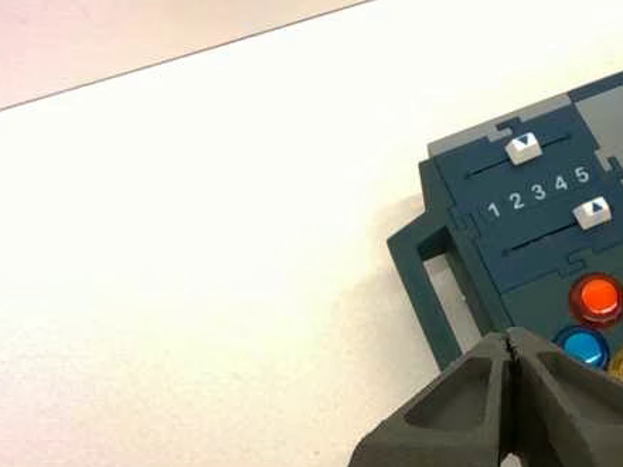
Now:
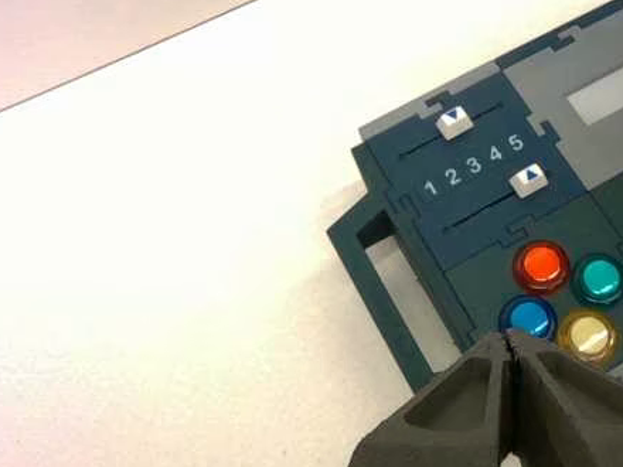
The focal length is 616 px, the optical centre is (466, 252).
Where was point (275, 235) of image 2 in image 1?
[328, 240]
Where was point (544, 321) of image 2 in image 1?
[597, 354]
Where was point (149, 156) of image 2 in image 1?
[214, 149]
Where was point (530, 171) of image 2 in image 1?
[595, 204]
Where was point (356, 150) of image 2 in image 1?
[422, 165]
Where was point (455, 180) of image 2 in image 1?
[518, 204]
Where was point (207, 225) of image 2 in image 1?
[263, 222]
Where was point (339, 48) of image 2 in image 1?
[409, 66]
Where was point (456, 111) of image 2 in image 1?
[527, 137]
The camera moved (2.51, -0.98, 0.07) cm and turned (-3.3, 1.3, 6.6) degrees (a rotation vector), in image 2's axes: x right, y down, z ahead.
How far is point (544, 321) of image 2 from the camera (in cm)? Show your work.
In image 1: (597, 354)
Lens distortion: small
With the camera's turn undone = (597, 354) rotated by (3.3, -1.3, -6.6) degrees = (590, 303)
Disparity in x = 590 - 544 = 46 px
Pixels from centre = 590 - 466 = 124 px
Depth = (focal length * move right - pixels from centre * move ahead) / disparity = (616 * 2.51 - 124 * 0.07) / 46 = (1546.16 - 8.68) / 46 = 1537.48 / 46 = 33.4 cm
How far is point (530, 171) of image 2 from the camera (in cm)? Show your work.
In image 1: (595, 204)
Lens distortion: small
With the camera's turn undone = (595, 204) rotated by (3.3, -1.3, -6.6) degrees = (573, 155)
Disparity in x = 573 - 530 = 43 px
Pixels from centre = 573 - 466 = 107 px
Depth = (focal length * move right - pixels from centre * move ahead) / disparity = (616 * 2.51 - 107 * 0.07) / 43 = (1546.16 - 7.49) / 43 = 1538.67 / 43 = 35.8 cm
